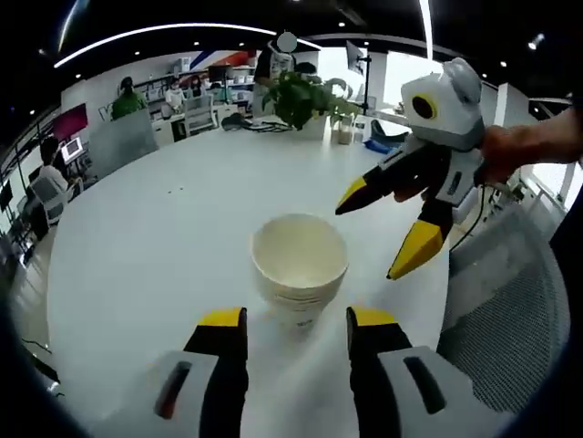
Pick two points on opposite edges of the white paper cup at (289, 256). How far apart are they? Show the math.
Actual span ≈ 7.6 cm
Endpoints: (261, 228), (331, 298)
Span in pixels = √((331 − 261)² + (298 − 228)²) = 99 px
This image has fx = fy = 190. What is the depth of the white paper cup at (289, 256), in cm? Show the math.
Distance from the camera = focal length × actual span / span in pixels = 190 × 7.6 / 99 = 14.6 cm
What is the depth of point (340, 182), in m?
0.464
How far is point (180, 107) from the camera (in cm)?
251.9
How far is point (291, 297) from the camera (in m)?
0.122
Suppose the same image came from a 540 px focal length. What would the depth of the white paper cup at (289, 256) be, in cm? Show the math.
Distance from the camera = focal length × actual span / span in pixels = 540 × 7.6 / 99 = 41.5 cm
